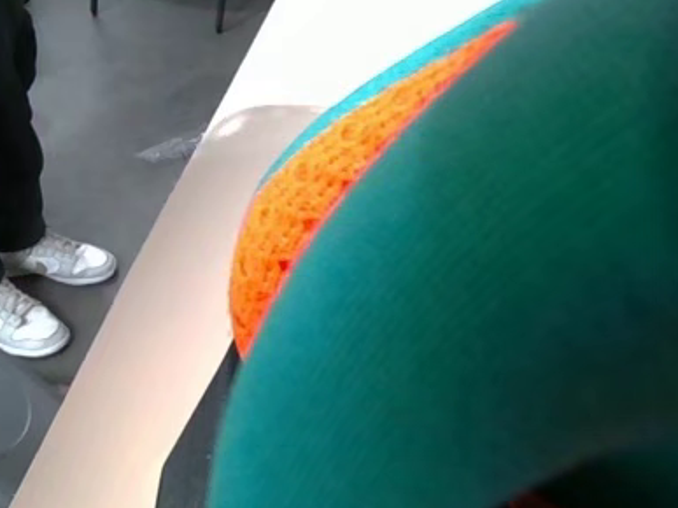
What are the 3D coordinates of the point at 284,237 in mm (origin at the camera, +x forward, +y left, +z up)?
(61, 5, 1)

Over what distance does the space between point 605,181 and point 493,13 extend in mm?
21

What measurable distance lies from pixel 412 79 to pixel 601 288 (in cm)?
2.3

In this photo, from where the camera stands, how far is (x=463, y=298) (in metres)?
0.048

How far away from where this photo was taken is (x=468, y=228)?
0.048m

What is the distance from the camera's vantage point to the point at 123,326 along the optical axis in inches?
12.59

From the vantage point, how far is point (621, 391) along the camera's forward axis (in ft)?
0.173

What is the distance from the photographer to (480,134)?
4.8 cm

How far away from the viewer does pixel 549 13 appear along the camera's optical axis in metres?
0.049

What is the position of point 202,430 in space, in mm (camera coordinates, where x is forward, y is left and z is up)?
(65, 13, -17)

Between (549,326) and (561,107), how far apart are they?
0.048ft

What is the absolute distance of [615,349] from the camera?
0.166 feet

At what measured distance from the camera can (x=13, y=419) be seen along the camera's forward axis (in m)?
0.383

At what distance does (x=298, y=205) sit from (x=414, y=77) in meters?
0.015

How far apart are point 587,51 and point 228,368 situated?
44 mm

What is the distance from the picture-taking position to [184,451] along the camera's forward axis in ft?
0.213

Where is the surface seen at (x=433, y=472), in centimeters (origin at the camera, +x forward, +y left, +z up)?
(5.0, -0.7, -1.5)
